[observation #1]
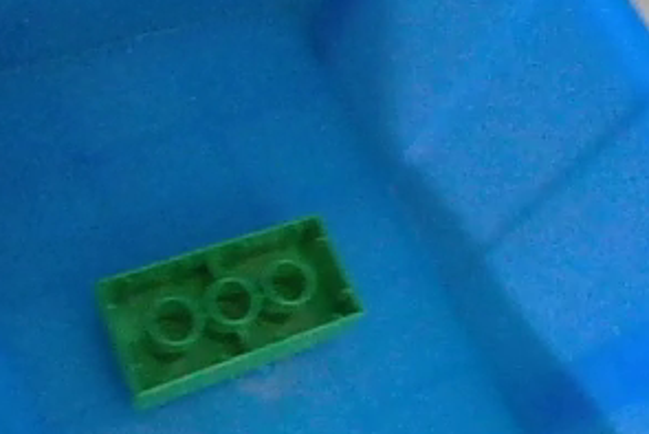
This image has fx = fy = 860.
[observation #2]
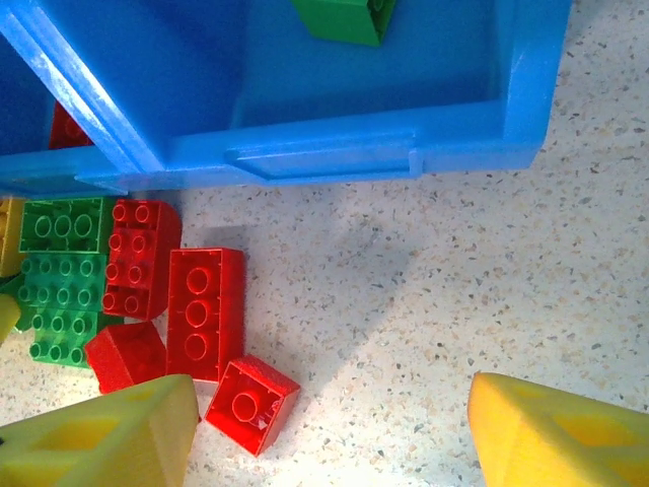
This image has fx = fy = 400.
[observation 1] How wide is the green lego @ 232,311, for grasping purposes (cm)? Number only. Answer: 3.4
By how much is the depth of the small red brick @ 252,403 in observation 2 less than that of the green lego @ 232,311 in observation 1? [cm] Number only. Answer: 5.2
